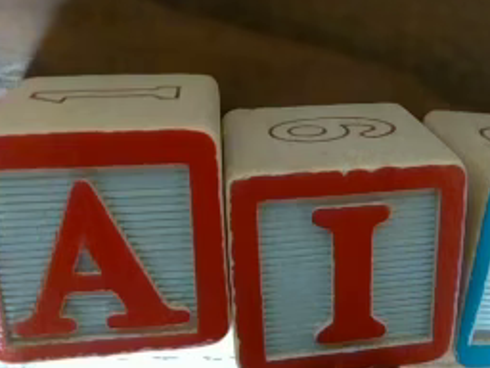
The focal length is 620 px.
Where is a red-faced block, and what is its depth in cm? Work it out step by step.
Location: (345, 177)
Opposite edges: (233, 245), (462, 234)
Apparent size = √((462 - 233)² + (245 - 234)²) = 229 px
True size ≈ 2.8 cm
Distance = focal length · true size / apparent size = 620 · 2.8 / 229 = 7.6 cm
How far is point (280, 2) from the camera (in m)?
0.095
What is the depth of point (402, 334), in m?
0.082
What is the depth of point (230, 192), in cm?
7.1
